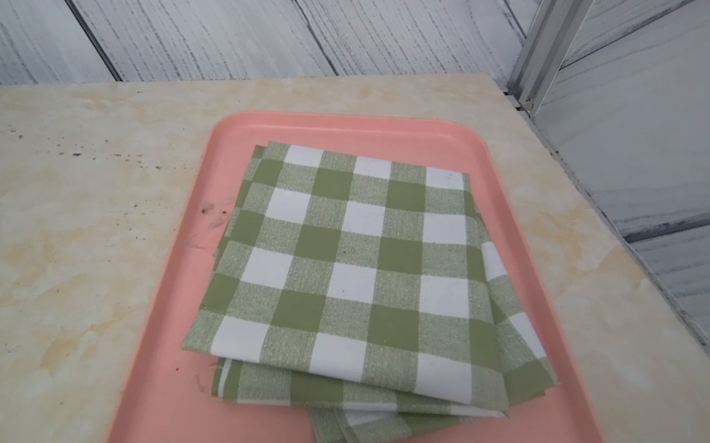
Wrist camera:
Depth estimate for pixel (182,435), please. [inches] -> About 5.7 in from the camera.
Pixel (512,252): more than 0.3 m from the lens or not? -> No.
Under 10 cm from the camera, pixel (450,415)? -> No.
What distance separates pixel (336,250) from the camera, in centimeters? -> About 20.4 cm from the camera.
